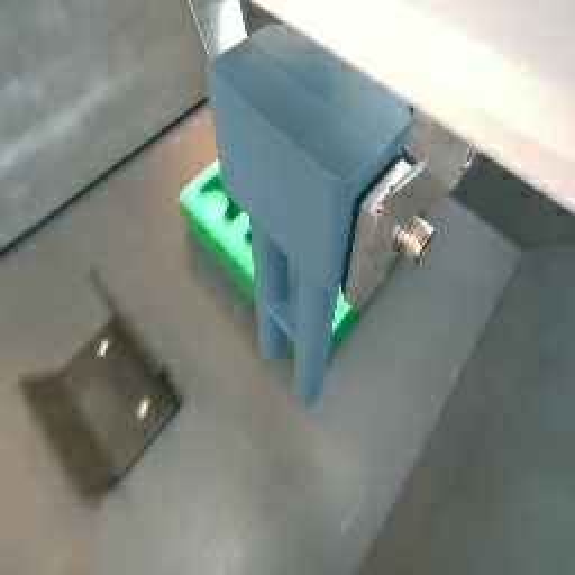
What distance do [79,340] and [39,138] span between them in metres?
0.225

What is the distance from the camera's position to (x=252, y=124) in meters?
0.120

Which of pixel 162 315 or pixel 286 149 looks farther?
pixel 162 315

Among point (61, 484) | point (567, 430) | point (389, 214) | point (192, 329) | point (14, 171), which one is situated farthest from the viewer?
point (14, 171)

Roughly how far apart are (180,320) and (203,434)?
0.108m

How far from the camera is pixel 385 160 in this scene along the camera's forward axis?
0.112 meters

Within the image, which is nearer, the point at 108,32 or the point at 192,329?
the point at 192,329

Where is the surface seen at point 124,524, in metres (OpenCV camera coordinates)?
(-0.147, 0.167, 0.326)

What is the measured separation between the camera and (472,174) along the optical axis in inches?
18.56

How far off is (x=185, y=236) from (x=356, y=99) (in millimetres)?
384

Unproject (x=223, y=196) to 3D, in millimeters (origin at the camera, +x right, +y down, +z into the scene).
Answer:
(-71, -84, 433)

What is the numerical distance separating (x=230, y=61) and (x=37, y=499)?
36.8 cm

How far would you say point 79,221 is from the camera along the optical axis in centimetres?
47.6

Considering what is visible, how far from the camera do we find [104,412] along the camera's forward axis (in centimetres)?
36.2

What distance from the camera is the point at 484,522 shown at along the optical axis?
0.274 m

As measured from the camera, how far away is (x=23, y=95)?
1.497 ft

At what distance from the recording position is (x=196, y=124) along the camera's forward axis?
562mm

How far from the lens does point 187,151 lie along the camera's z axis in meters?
0.536

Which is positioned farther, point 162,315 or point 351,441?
point 162,315

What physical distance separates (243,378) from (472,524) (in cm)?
23.4

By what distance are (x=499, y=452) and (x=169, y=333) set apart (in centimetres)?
34.6

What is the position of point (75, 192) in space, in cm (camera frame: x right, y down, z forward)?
(-28.9, -10.0, 48.8)

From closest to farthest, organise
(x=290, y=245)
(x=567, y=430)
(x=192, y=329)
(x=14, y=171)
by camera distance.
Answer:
1. (x=290, y=245)
2. (x=567, y=430)
3. (x=192, y=329)
4. (x=14, y=171)
